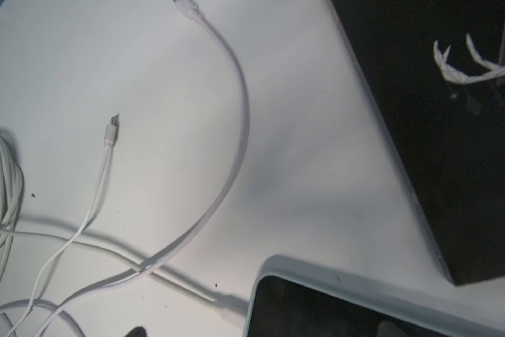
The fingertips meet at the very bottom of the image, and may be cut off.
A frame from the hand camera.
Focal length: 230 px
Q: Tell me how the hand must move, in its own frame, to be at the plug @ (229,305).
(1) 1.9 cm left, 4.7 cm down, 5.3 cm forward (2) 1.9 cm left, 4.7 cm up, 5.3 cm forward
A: 1
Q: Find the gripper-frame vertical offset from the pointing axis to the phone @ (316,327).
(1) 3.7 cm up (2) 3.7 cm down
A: 2
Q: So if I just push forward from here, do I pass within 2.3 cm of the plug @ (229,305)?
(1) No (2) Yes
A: 1
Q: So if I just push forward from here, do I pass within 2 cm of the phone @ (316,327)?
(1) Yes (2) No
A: 2
